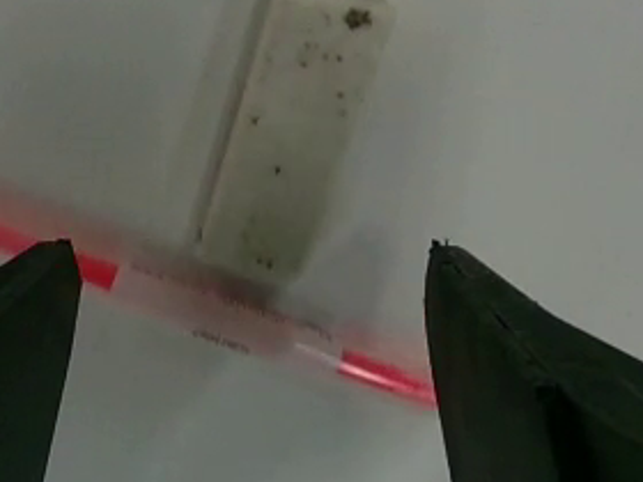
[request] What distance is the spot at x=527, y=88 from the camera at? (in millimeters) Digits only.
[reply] 164
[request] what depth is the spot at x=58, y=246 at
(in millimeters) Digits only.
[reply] 148
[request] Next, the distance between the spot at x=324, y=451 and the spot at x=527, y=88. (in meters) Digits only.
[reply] 0.093
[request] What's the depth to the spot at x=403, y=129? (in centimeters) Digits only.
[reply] 16.6
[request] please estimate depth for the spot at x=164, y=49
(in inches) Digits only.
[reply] 6.0
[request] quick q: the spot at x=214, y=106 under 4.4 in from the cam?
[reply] nope
